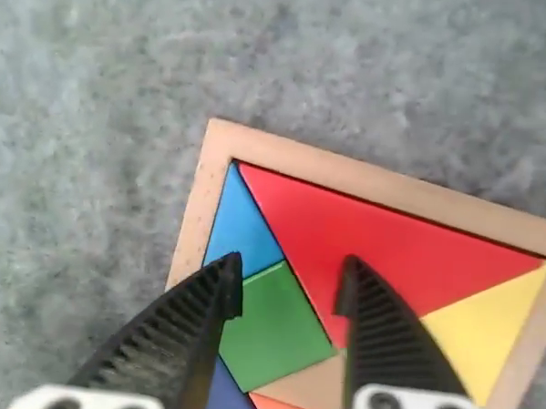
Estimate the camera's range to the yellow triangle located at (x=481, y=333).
Roughly 13 cm from the viewpoint.

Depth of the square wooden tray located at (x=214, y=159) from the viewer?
I'd say 13 cm.

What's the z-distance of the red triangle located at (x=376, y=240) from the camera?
Depth: 13 cm.

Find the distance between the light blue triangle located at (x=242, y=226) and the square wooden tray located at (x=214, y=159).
Looks like 2 cm.

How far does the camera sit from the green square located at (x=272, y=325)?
Approximately 14 cm.

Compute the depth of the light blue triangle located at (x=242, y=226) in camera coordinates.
Maybe 13 cm.

